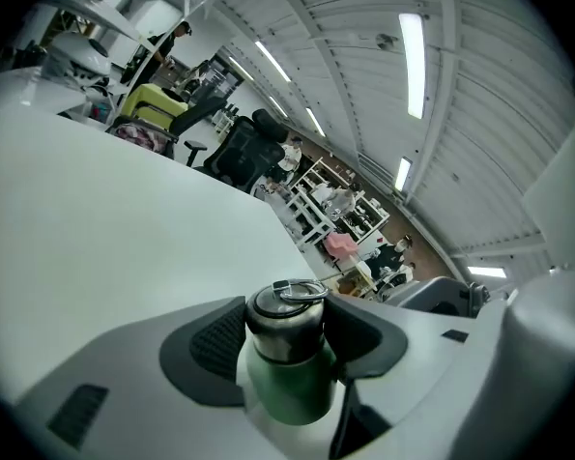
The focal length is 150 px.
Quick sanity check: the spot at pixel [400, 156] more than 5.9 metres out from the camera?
no
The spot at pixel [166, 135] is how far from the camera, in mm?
570 millimetres
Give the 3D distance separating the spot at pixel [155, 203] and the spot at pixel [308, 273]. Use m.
0.389 metres
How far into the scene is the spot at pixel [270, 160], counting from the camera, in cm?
119.4 centimetres
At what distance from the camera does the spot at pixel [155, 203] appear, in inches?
6.9 inches
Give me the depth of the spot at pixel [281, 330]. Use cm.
6.7 centimetres
